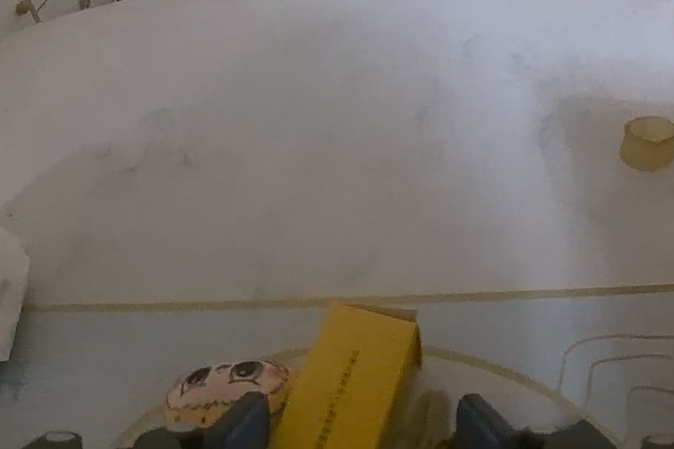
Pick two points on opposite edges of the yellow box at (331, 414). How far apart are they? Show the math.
Actual size: about 3.2 cm
Edges: (287, 398), (384, 435)
Size in pixels = sqrt((384 - 287)^2 + (435 - 398)^2) = 104 px
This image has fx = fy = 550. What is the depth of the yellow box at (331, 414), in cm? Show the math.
Depth = focal length * actual size / size in pixels = 550 * 3.2 / 104 = 16.9 cm
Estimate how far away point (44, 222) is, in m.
0.269
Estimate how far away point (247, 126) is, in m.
0.291
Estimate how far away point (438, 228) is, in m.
0.240
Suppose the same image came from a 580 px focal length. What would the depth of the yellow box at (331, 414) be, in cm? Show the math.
Depth = focal length * actual size / size in pixels = 580 * 3.2 / 104 = 17.8 cm
